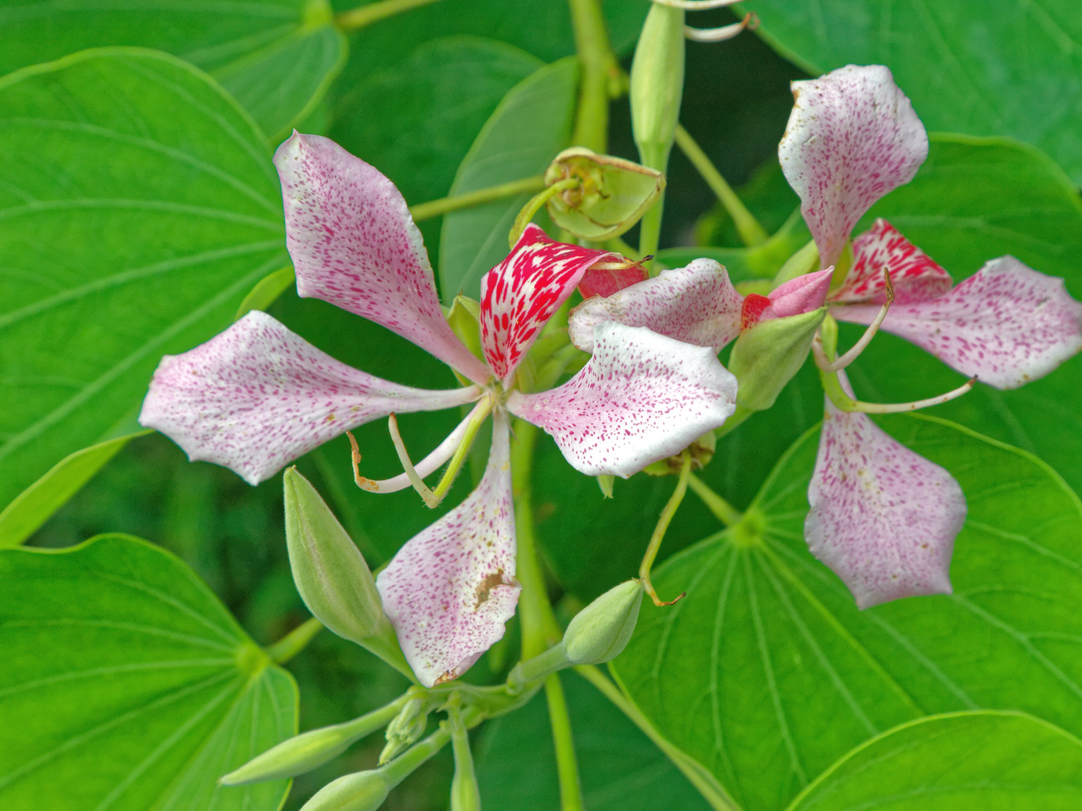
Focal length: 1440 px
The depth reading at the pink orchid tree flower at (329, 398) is 7 in.
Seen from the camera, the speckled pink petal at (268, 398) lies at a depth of 7 in.
